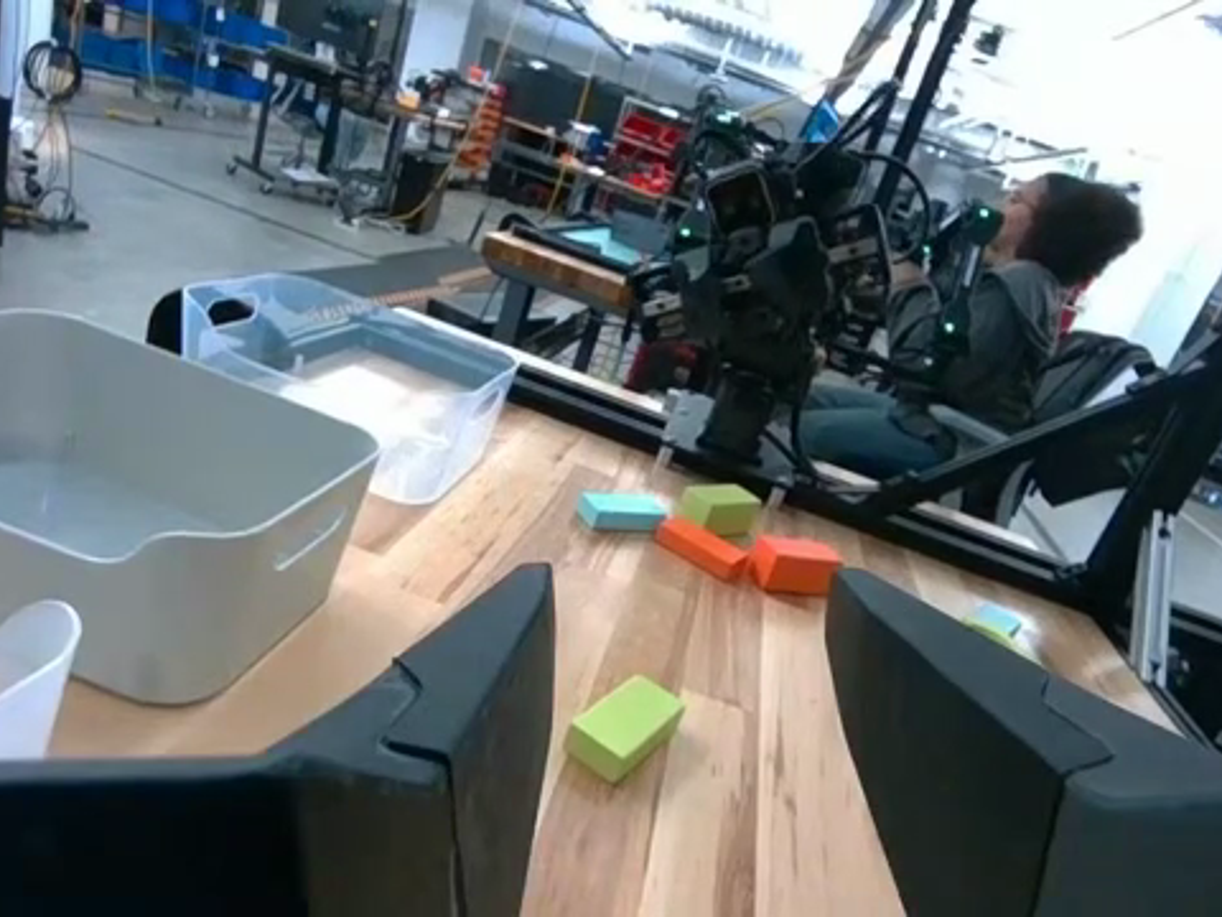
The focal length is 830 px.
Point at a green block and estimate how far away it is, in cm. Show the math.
Location: (619, 729)
Opposite edges: (601, 701), (649, 753)
Apparent span = sqrt((649 - 601)^2 + (753 - 701)^2) = 71 px
Real span ≈ 3.1 cm
Depth = focal length * real span / apparent span = 830 * 3.1 / 71 = 36.2 cm
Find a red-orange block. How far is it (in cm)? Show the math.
Location: (688, 538)
Opposite edges: (660, 525), (740, 569)
Apparent span = sqrt((740 - 660)^2 + (569 - 525)^2) = 91 px
Real span ≈ 6.6 cm
Depth = focal length * real span / apparent span = 830 * 6.6 / 91 = 60.2 cm
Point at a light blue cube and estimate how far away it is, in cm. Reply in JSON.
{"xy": [609, 510], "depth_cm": 57.1}
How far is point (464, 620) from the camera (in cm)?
8.8
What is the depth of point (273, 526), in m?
0.29
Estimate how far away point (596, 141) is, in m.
4.04
